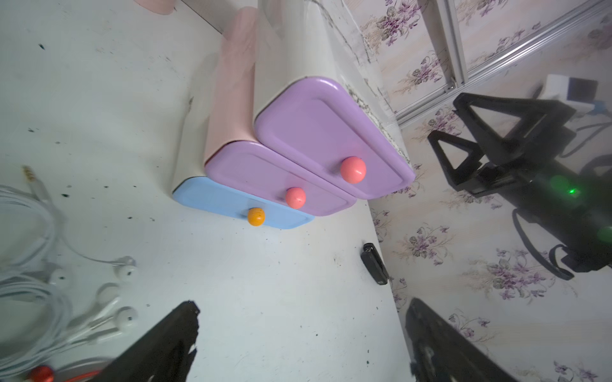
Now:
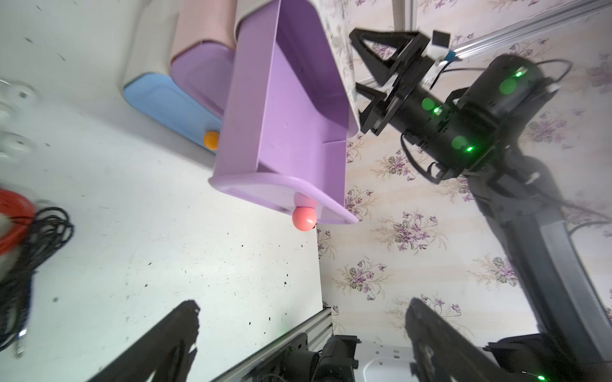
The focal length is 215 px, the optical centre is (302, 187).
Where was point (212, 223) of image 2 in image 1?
[284, 321]
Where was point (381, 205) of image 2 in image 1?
[463, 243]
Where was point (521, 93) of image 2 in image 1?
moved
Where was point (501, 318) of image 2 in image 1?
out of view
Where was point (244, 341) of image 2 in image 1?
out of view
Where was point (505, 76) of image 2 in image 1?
moved
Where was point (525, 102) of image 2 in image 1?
moved
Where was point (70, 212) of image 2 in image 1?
hidden
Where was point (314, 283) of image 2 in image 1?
[399, 351]
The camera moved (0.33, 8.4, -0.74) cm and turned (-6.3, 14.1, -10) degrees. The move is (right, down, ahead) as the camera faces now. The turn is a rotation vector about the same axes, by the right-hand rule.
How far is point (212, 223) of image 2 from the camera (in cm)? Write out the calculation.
In image 1: (284, 321)
Lens distortion: small, but non-square pixels can throw off triangulation
Depth by eye: about 31.4 cm
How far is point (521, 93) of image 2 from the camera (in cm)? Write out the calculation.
In image 1: it moved, so can't triangulate
Depth by eye: about 21.7 cm
